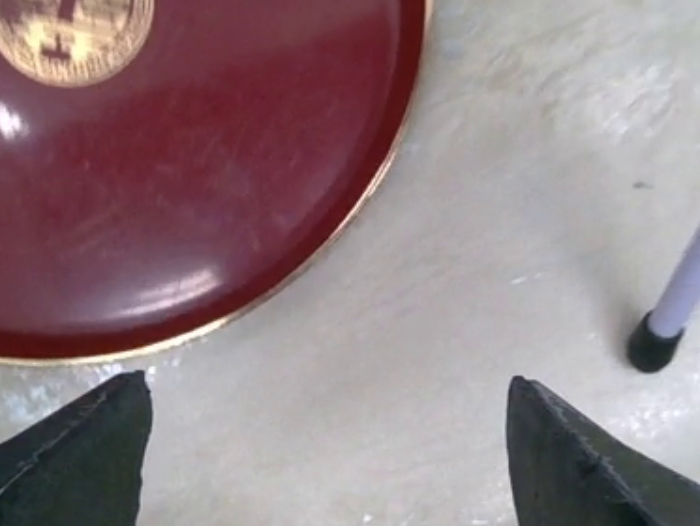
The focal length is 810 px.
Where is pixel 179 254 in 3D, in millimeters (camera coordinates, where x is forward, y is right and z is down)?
(342, -72, -4)

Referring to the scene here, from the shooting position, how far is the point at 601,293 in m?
0.354

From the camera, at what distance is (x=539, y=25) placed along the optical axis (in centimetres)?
35.5

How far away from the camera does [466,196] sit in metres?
0.352

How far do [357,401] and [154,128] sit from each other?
0.144 meters

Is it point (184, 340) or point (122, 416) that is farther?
point (184, 340)

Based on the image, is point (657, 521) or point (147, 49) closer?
point (657, 521)

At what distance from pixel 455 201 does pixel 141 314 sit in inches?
5.60

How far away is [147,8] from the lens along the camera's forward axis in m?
0.342

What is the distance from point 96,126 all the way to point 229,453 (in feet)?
0.487

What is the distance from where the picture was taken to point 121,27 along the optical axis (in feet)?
1.121

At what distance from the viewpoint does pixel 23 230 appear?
0.338 m

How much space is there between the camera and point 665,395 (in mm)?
355

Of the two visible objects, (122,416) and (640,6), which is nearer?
(122,416)

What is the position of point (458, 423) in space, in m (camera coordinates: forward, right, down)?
(0.350, 0.047, 0.070)

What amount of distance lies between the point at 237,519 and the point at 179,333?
8.5 centimetres

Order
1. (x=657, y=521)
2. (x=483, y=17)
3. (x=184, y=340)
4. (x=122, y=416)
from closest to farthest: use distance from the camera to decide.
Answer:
1. (x=657, y=521)
2. (x=122, y=416)
3. (x=184, y=340)
4. (x=483, y=17)

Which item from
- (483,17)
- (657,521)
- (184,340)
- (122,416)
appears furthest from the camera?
(483,17)

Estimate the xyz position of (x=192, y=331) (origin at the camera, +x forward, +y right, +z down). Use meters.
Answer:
(0.325, -0.063, 0.027)

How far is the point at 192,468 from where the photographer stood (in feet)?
1.125

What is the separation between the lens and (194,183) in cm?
34.2

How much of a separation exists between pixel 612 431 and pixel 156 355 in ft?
0.660

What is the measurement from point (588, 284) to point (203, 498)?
19.0 cm
